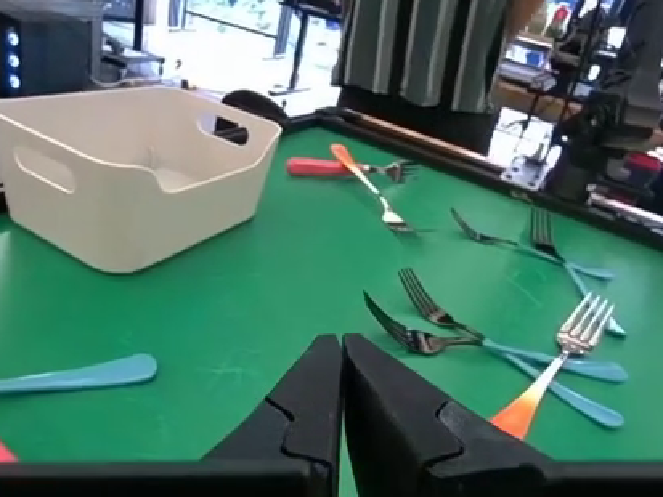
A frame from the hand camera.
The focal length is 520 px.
How far is point <562, 85> from where the picture was taken?

roughly 1.93 m

Is point <509, 90> nearer to the point the photo was taken from than point <267, 5>?

yes

What's the depth of point <310, 64> in this frame?

roughly 4.79 m

Point <447, 85> vs point <48, 125>, which is nearer the lens?

point <48, 125>

I need the actual distance from point <562, 85> to point <310, 64>, not the on-screen one.

roughly 3.22 m

Compute the depth of point <581, 109> in camera coordinates.

roughly 0.67 m

I want to know how far point <48, 125> is from point <267, 5>.

roughly 4.73 m

